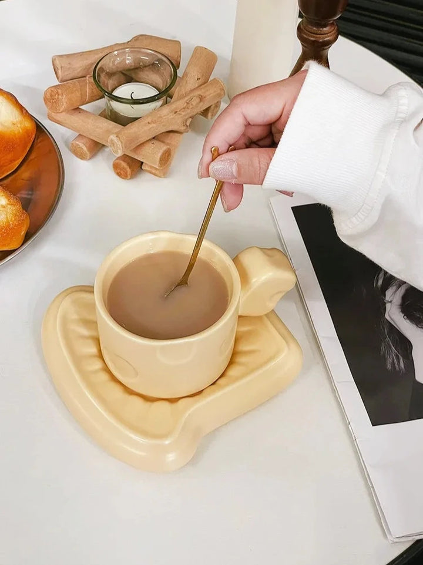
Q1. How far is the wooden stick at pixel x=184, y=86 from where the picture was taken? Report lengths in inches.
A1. About 29.0 inches.

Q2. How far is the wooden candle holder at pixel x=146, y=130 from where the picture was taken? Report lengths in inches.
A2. About 27.0 inches.

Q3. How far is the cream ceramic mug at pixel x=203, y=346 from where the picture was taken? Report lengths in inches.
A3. About 20.9 inches.

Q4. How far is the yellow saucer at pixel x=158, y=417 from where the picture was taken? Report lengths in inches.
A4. About 21.9 inches.

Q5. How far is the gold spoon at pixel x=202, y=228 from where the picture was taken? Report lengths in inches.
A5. About 22.1 inches.

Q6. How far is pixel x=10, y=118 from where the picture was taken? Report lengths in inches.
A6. About 26.9 inches.

